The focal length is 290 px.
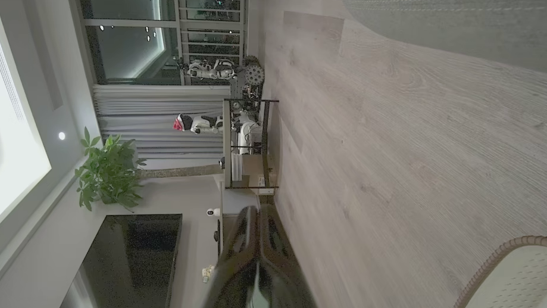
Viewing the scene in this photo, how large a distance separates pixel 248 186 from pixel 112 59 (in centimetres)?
277.1

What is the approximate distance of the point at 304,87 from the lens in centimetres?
177.1

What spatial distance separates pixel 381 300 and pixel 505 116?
0.677m

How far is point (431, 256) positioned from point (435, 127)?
1.010 feet

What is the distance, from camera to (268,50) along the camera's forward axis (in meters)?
2.995

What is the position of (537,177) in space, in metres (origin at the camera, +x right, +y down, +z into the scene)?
(0.417, 0.037, 0.484)

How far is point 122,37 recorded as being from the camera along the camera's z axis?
12.238 ft

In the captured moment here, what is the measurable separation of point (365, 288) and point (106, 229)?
269.8 centimetres

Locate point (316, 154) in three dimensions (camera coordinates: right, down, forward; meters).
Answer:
(0.223, 0.003, 1.554)

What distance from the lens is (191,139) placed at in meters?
4.007

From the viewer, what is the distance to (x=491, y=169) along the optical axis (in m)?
0.566

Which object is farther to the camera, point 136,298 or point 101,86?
point 101,86

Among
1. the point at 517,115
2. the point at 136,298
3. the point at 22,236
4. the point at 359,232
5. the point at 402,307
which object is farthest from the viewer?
the point at 22,236

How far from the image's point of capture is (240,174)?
8.656ft

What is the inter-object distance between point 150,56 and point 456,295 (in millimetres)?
4120

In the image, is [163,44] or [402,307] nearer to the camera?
[402,307]

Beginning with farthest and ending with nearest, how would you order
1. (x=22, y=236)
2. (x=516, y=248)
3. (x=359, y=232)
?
(x=22, y=236)
(x=359, y=232)
(x=516, y=248)

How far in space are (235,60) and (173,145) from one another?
1.421 metres

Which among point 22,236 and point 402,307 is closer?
point 402,307

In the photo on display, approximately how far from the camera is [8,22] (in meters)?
2.779

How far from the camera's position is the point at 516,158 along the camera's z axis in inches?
20.41

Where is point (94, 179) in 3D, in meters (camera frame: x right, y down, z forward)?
(-2.115, 0.298, 3.388)

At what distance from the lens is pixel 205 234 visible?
107.74 inches
